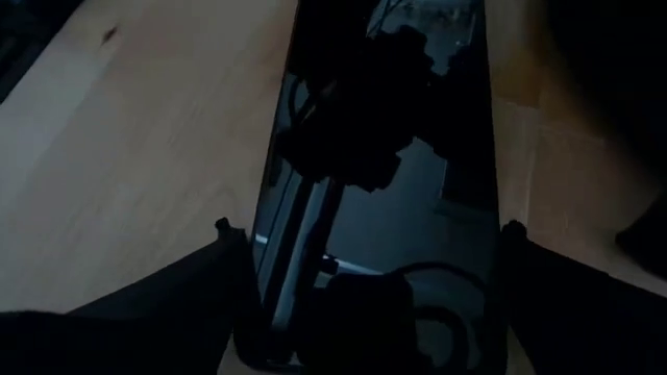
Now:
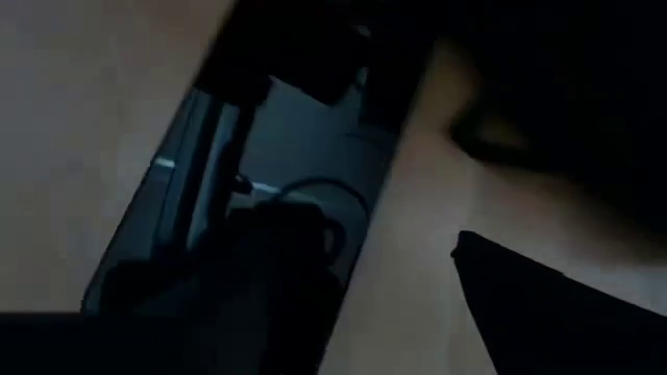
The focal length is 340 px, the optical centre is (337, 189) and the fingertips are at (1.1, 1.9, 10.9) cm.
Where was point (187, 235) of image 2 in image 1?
[274, 313]
